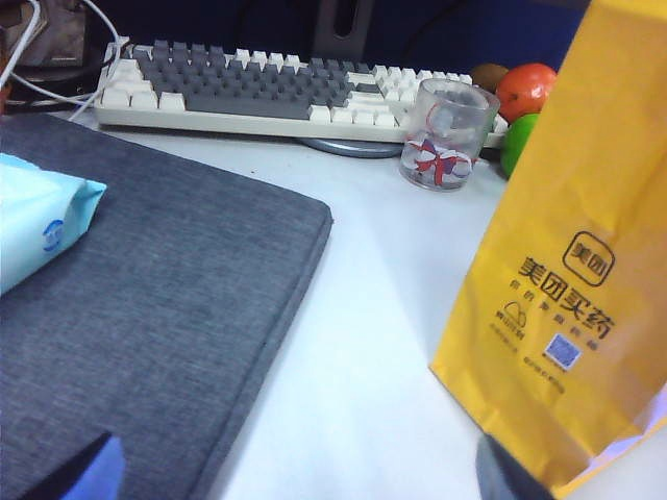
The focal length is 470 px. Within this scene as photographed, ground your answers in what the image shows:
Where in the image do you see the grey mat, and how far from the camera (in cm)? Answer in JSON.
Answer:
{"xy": [155, 323], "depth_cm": 24.5}

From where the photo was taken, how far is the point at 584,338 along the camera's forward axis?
0.644 ft

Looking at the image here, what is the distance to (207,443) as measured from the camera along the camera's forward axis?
0.20m

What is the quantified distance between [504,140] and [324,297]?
0.33m

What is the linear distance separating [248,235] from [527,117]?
35.2 centimetres

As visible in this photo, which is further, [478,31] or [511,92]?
[478,31]

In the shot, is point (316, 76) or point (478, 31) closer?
point (316, 76)

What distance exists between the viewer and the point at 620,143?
170 millimetres

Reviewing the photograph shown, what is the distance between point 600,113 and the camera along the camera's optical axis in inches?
6.86

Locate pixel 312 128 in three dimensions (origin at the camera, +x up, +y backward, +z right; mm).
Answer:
(126, -485, -31)

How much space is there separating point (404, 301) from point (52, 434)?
0.720 feet

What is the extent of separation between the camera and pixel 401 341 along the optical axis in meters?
0.30

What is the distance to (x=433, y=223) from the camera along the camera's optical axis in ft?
1.41

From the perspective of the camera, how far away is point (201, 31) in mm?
566

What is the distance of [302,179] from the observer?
1.475 ft

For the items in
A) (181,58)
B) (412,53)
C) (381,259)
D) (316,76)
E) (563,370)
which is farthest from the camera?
(412,53)

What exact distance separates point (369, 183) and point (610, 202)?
30.3 cm

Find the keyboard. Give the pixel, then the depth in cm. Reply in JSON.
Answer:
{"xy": [250, 88], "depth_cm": 48.8}

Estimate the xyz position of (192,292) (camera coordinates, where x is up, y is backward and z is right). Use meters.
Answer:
(-0.023, -0.269, -0.085)
